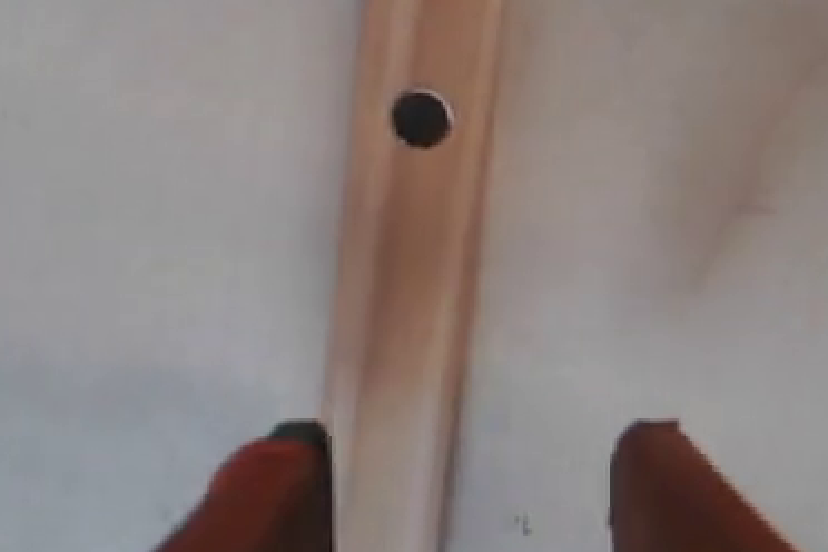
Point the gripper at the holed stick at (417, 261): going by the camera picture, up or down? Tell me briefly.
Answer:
In the picture, up.
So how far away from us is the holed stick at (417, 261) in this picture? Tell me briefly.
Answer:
Somewhere near 6 in.
